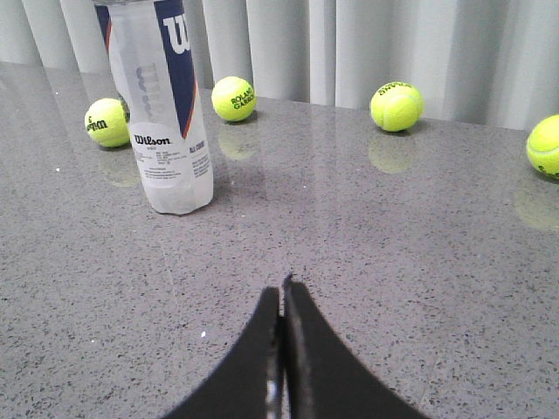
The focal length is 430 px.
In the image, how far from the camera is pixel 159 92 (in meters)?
0.370

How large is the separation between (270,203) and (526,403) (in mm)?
282

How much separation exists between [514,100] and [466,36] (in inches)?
4.35

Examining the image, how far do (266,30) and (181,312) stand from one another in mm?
534

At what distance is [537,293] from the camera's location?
326 mm

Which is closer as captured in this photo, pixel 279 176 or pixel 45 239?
pixel 45 239

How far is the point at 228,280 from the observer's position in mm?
358

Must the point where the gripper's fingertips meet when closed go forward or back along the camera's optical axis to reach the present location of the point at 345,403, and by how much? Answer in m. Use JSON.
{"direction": "back", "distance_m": 0.053}

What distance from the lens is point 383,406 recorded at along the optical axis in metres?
0.063

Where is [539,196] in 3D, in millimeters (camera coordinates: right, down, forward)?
(267, -3, 441)

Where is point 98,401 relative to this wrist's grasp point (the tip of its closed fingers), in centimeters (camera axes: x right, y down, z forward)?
(-11.3, 9.3, 15.2)

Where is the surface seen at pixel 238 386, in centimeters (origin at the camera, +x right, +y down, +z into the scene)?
(-0.6, 3.0, 6.9)

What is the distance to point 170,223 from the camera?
17.27 inches

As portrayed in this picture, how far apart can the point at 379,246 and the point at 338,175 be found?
0.462 feet

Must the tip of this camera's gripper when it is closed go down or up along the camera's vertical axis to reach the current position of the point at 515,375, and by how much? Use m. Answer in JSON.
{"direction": "down", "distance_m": 0.077}

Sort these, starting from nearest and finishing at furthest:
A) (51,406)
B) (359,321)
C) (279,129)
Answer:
(51,406) < (359,321) < (279,129)

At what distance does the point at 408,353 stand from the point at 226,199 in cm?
25.5

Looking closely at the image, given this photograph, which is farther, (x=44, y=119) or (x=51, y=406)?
(x=44, y=119)

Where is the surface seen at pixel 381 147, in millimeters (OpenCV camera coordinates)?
(137, -68, 566)

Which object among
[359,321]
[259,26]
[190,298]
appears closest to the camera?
[359,321]

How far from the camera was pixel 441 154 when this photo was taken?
540 millimetres

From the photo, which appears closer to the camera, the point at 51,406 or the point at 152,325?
the point at 51,406

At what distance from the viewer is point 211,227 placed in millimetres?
427

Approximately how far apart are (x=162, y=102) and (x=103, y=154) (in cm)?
26.4

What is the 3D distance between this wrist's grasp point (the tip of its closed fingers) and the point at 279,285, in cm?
23.5

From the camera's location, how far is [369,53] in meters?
0.653

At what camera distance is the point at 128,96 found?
37.3cm
